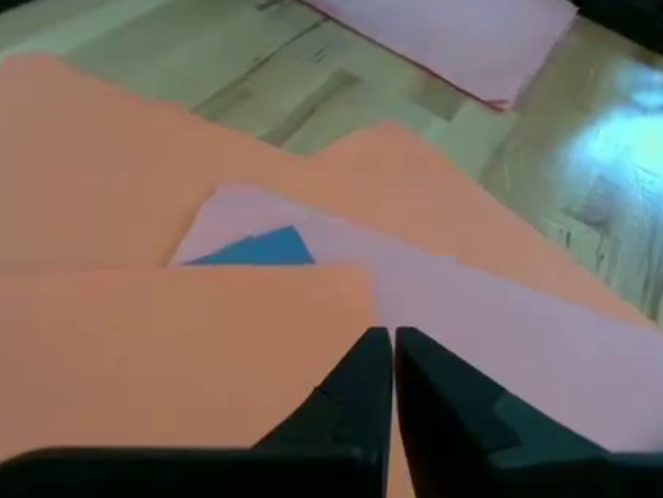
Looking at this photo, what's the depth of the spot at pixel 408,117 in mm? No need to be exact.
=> Approximately 358 millimetres.
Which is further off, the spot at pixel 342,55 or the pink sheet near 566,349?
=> The spot at pixel 342,55.
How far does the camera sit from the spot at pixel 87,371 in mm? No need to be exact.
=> Approximately 201 millimetres.
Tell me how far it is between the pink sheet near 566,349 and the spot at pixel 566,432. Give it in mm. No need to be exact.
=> Approximately 224 millimetres.
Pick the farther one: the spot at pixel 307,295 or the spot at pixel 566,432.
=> The spot at pixel 307,295.
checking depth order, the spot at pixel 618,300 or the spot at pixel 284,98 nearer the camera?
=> The spot at pixel 618,300.
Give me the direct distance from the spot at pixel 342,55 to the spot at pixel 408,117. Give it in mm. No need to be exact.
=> Approximately 75 millimetres.
